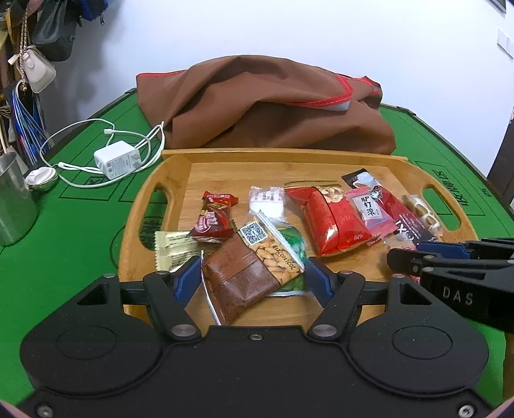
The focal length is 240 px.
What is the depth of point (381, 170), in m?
0.330
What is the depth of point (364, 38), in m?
0.587
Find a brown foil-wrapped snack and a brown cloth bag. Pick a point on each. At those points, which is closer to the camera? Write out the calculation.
Brown foil-wrapped snack: at (236, 276), depth ≈ 14.7 cm
Brown cloth bag: at (243, 100), depth ≈ 26.8 cm
Comparison: 14.7 < 26.8
Closer: brown foil-wrapped snack
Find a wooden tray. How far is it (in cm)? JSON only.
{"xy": [186, 173], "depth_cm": 28.7}
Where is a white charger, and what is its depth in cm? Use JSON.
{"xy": [118, 159], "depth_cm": 28.4}
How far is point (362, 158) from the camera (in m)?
0.329
